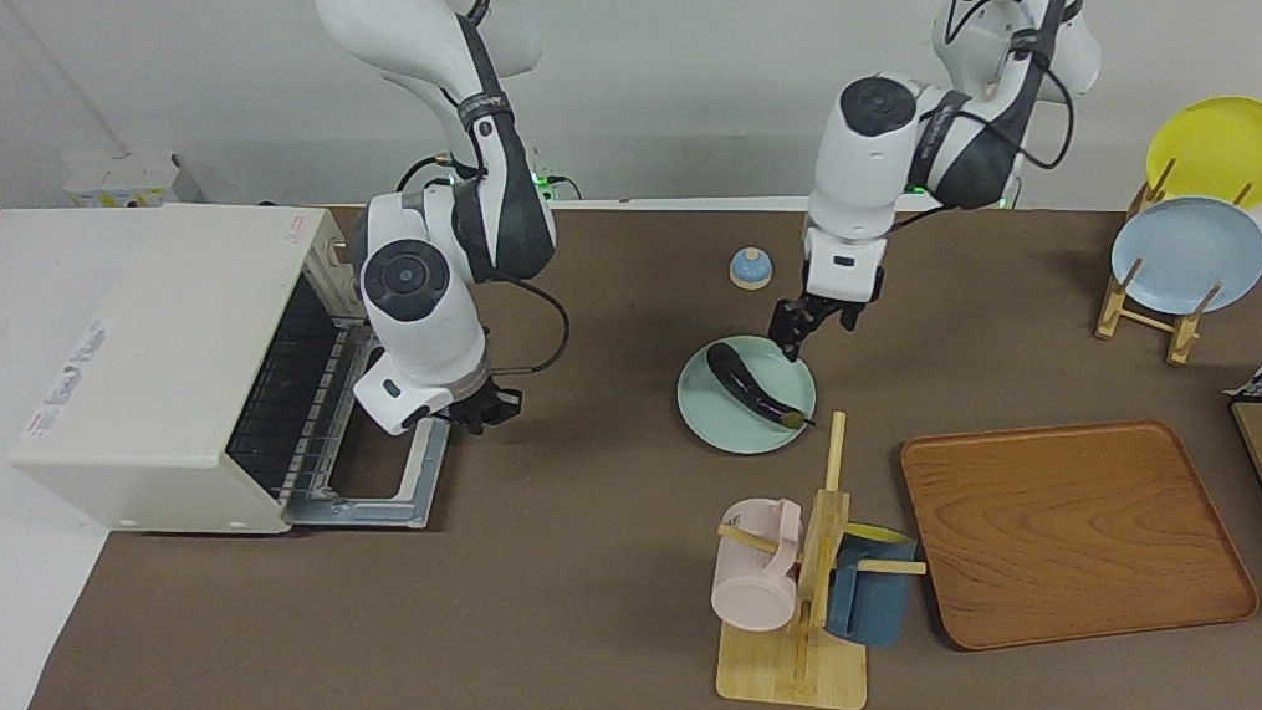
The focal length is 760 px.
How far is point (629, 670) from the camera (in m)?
0.834
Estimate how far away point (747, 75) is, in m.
1.754
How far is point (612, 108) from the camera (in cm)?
180.9
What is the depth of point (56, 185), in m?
1.878
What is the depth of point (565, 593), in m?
0.880
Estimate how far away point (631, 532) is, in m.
0.923
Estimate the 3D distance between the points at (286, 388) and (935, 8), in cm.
143.1
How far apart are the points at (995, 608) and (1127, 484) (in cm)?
25.5
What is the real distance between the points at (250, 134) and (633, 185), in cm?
91.2
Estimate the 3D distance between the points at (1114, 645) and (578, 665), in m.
0.594
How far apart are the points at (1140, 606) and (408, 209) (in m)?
0.891
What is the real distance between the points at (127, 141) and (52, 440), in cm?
143.5
